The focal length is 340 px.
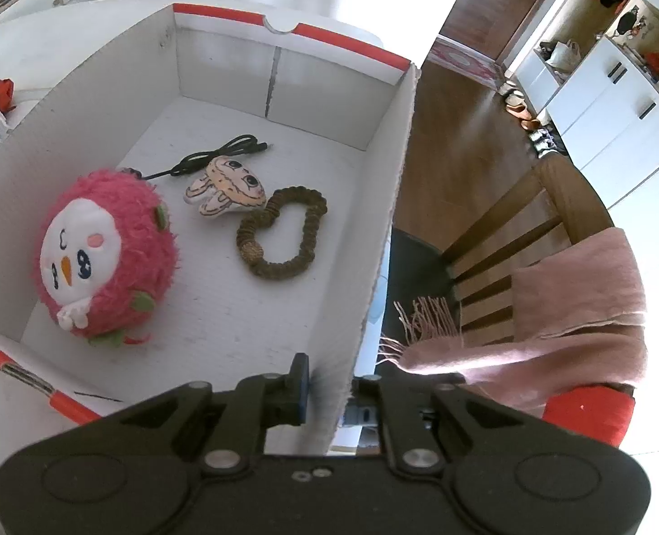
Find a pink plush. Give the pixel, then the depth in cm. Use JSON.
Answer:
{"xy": [105, 258], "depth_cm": 13.4}

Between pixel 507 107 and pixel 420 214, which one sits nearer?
pixel 420 214

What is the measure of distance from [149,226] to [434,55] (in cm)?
264.6

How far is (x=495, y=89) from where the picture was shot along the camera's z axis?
2131 mm

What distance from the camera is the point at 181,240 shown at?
0.224 metres

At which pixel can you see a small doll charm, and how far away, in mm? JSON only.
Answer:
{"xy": [226, 193], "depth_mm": 222}

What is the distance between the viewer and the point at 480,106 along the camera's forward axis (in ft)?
6.302

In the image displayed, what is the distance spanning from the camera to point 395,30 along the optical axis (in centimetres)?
101.5

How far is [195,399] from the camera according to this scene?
0.236 feet

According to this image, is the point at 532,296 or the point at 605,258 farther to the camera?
the point at 532,296

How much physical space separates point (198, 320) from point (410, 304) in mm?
480

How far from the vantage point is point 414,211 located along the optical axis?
131.4 cm

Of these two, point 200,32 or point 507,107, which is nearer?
point 200,32

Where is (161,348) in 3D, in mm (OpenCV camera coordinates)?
(-106, 50, 190)

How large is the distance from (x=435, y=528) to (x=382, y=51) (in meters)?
0.268

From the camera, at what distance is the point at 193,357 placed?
19.3cm

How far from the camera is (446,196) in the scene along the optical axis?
1.407 m

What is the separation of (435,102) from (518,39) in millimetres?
1456

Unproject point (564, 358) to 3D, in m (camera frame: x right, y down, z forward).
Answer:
(0.287, 0.108, 0.326)

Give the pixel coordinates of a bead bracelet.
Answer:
(280, 232)
